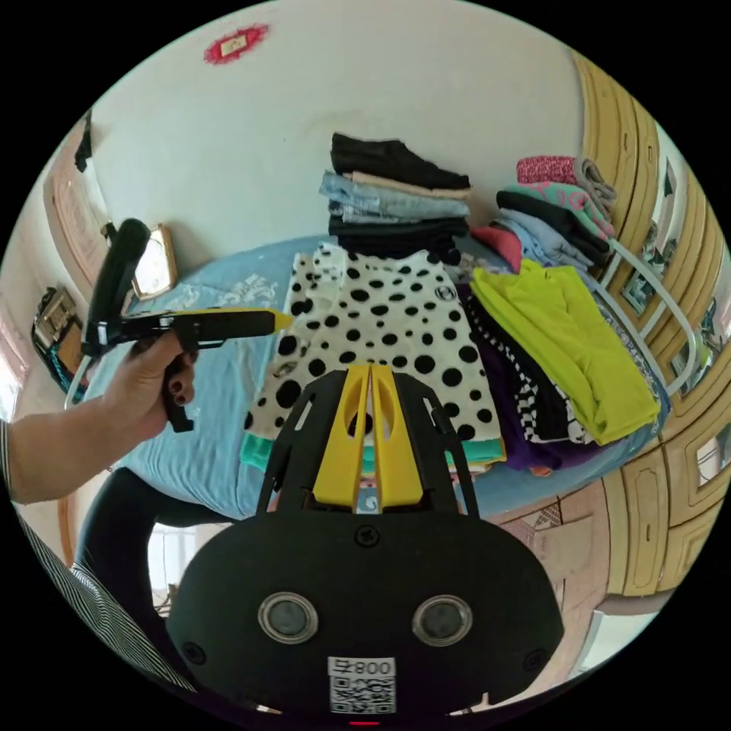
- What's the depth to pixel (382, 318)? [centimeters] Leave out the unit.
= 34.4
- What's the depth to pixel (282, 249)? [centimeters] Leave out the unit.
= 86.6
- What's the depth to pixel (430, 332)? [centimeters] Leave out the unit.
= 32.3
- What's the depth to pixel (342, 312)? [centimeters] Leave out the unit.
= 34.9
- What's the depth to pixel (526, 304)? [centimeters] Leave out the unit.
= 32.5
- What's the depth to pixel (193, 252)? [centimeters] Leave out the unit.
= 88.3
